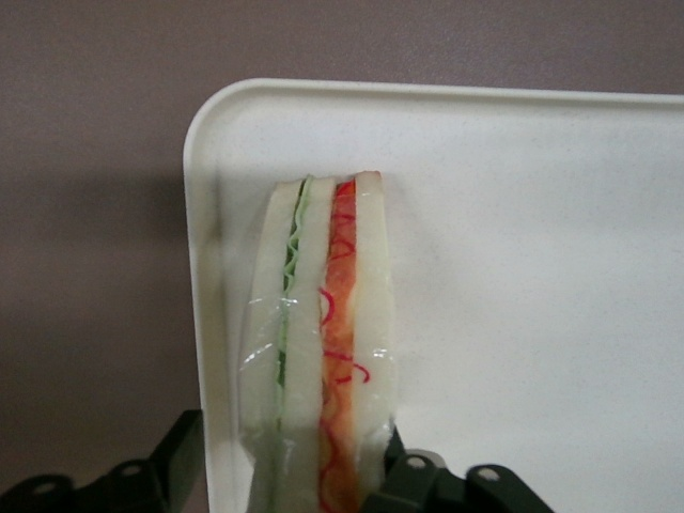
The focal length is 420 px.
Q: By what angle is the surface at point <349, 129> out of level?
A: 1 degree.
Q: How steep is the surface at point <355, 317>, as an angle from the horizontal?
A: 45 degrees.
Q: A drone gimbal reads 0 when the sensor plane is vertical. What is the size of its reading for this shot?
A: 76 degrees.
